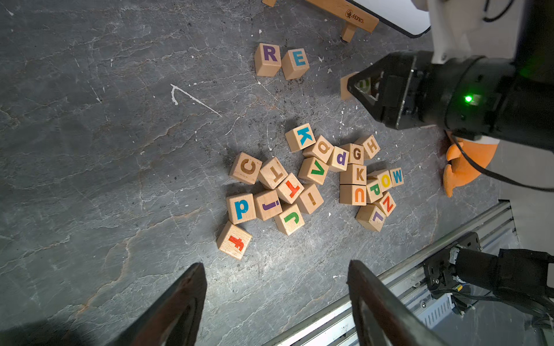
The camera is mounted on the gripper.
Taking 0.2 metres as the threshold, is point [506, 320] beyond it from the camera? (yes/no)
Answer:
Yes
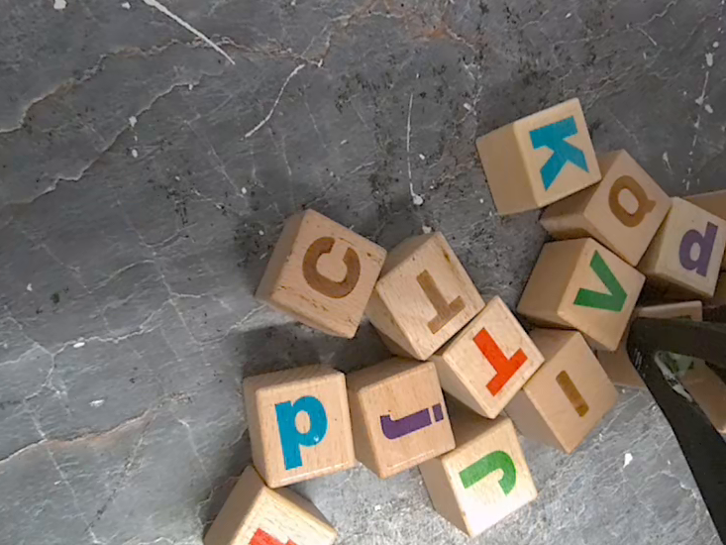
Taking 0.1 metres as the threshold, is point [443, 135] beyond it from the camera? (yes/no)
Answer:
Yes
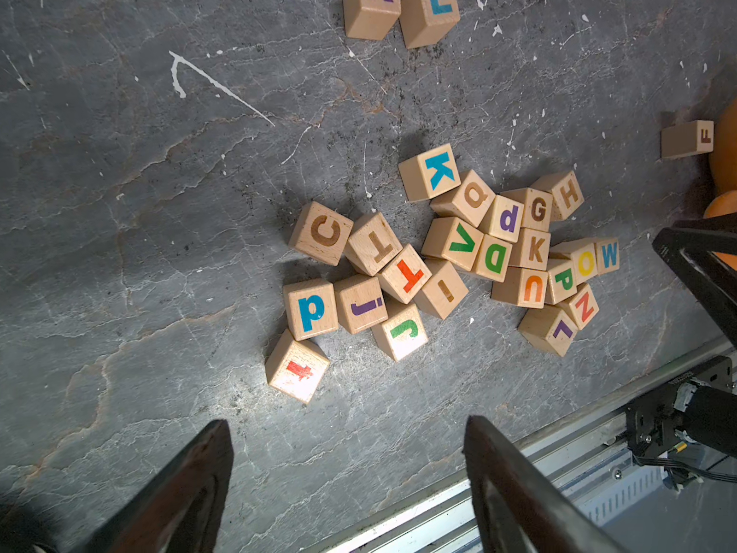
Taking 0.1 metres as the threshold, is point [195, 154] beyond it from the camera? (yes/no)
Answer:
Yes
